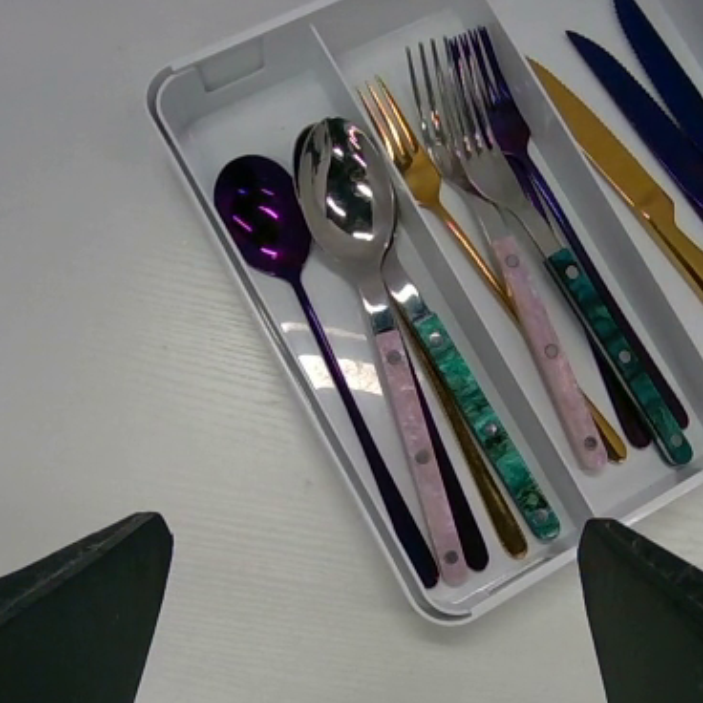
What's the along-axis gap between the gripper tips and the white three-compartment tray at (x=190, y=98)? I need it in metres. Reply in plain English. The remaining forward travel before the fingers are even with the white three-compartment tray at (x=190, y=98) is 0.254 metres.
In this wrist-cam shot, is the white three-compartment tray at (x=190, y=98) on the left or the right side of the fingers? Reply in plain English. Aligning the TCP with the white three-compartment tray at (x=190, y=98) requires a shift to the left.
